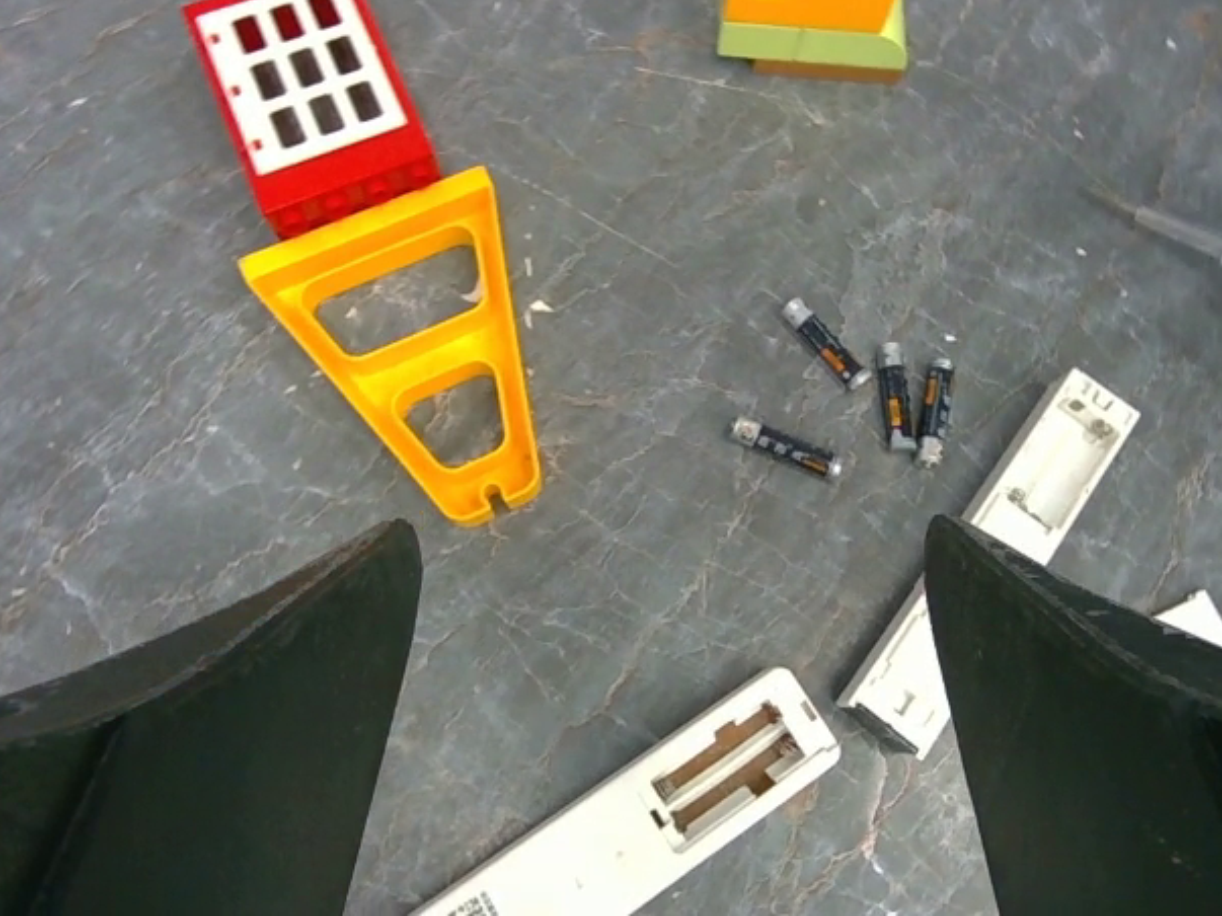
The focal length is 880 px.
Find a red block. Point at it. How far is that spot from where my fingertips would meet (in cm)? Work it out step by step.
Where the fingertips would meet: at (669, 542), depth ≈ 14.9 cm
Red block: at (323, 120), depth ≈ 31.3 cm
Forward = object depth - fingertip depth = 31.3 - 14.9 = 16.4 cm
Right of the fingertips ≈ -12.6 cm
Down from the fingertips ≈ -13.0 cm
Straight-line distance = sqrt(forward^2 + right^2 + down^2) = sqrt(16.4^2 + (-12.6)^2 + (-13.0)^2) = 24.4 cm
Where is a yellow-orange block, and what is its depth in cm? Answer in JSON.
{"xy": [436, 217], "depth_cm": 33.0}
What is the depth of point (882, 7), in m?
0.337
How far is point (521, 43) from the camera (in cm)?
36.8
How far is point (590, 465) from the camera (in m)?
0.318
